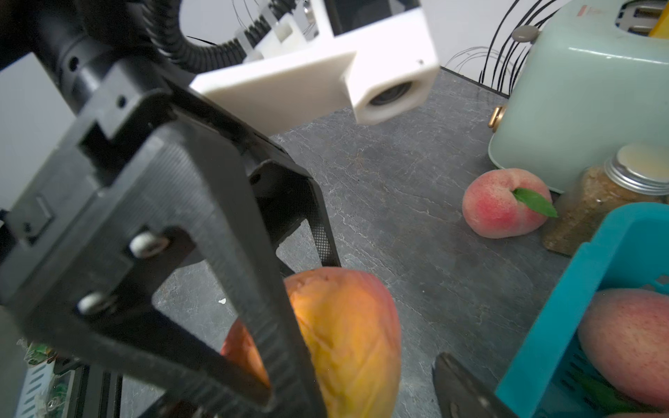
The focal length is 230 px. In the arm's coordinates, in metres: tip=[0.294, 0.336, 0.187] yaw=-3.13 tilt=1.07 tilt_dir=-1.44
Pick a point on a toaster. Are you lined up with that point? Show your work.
Toaster: at (589, 100)
Where the gripper would land if lowered vertically: (329, 341)
Gap right in the picture ≈ 0.234 m
Gap up in the picture ≈ 0.192 m
Picture right, in the arm's axes = (cos(yaw), sin(yaw)) = (cos(-3.13), sin(-3.13)) = (-1.000, -0.012)
Picture up, in the arm's axes = (-sin(yaw), cos(yaw)) = (0.012, -1.000)
Move = gap right * picture right + gap up * picture up = 0.234 * (-1.000, -0.012) + 0.192 * (0.012, -1.000) = (-0.232, -0.195) m
New position = tip + move = (0.294, 0.336) + (-0.232, -0.195) = (0.062, 0.141) m
Length of the move = sqrt((-0.232)^2 + (-0.195)^2) = 0.303 m
Lined up (within 0.02 m)? 0.303 >= 0.02, so no
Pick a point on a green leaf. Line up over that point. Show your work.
Green leaf: at (528, 196)
Where the gripper would land if lowered vertically: (329, 341)
Gap right in the picture ≈ 0.183 m
Gap up in the picture ≈ 0.134 m
Picture right, in the arm's axes = (cos(yaw), sin(yaw)) = (cos(-3.13), sin(-3.13)) = (-1.000, -0.012)
Picture up, in the arm's axes = (-sin(yaw), cos(yaw)) = (0.012, -1.000)
Move = gap right * picture right + gap up * picture up = 0.183 * (-1.000, -0.012) + 0.134 * (0.012, -1.000) = (-0.181, -0.136) m
New position = tip + move = (0.294, 0.336) + (-0.181, -0.136) = (0.113, 0.200) m
Length of the move = sqrt((-0.181)^2 + (-0.136)^2) = 0.226 m
Already lined up (within 0.02 m)? 0.226 >= 0.02, so no
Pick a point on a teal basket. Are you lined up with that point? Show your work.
Teal basket: at (558, 399)
Where the gripper would land if lowered vertically: (329, 341)
Gap right in the picture ≈ 0.163 m
Gap up in the picture ≈ -0.024 m
Picture right, in the arm's axes = (cos(yaw), sin(yaw)) = (cos(-3.13), sin(-3.13)) = (-1.000, -0.012)
Picture up, in the arm's axes = (-sin(yaw), cos(yaw)) = (0.012, -1.000)
Move = gap right * picture right + gap up * picture up = 0.163 * (-1.000, -0.012) + (-0.024) * (0.012, -1.000) = (-0.163, 0.022) m
New position = tip + move = (0.294, 0.336) + (-0.163, 0.022) = (0.131, 0.358) m
Length of the move = sqrt((-0.163)^2 + 0.022^2) = 0.164 m
Lined up (within 0.02 m)? 0.164 >= 0.02, so no
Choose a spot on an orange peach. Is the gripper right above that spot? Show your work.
Orange peach: at (496, 215)
Where the gripper would land if lowered vertically: (329, 341)
Gap right in the picture ≈ 0.150 m
Gap up in the picture ≈ 0.121 m
Picture right, in the arm's axes = (cos(yaw), sin(yaw)) = (cos(-3.13), sin(-3.13)) = (-1.000, -0.012)
Picture up, in the arm's axes = (-sin(yaw), cos(yaw)) = (0.012, -1.000)
Move = gap right * picture right + gap up * picture up = 0.150 * (-1.000, -0.012) + 0.121 * (0.012, -1.000) = (-0.149, -0.123) m
New position = tip + move = (0.294, 0.336) + (-0.149, -0.123) = (0.145, 0.213) m
Length of the move = sqrt((-0.149)^2 + (-0.123)^2) = 0.193 m
Lined up (within 0.02 m)? 0.193 >= 0.02, so no
